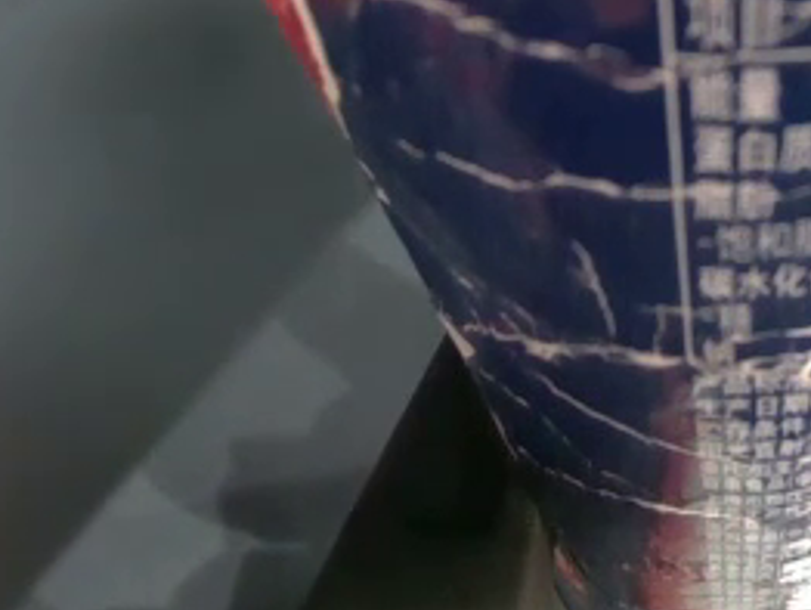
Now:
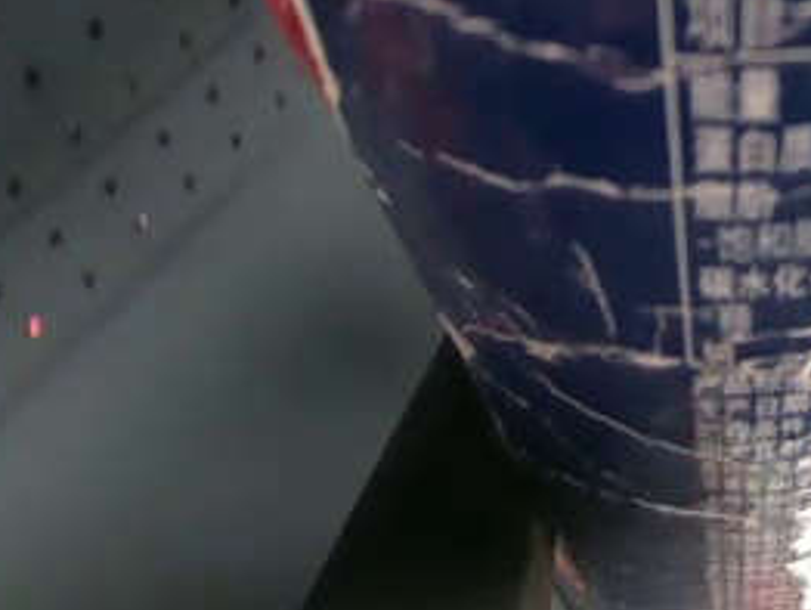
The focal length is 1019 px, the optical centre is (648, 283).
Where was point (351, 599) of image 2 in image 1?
on the gripper
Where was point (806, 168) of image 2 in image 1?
on the gripper
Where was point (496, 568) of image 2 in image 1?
on the gripper
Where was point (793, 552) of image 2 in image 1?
on the gripper
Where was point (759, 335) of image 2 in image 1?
on the gripper
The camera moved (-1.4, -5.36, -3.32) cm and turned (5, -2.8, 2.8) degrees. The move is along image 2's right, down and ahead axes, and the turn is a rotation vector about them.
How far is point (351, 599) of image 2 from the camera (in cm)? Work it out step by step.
Match in image 1: it moves with the camera, so can't triangulate
Depth by eye ≈ 7.5 cm
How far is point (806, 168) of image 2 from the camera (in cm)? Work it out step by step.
Match in image 1: it moves with the camera, so can't triangulate
Depth by eye ≈ 4.5 cm
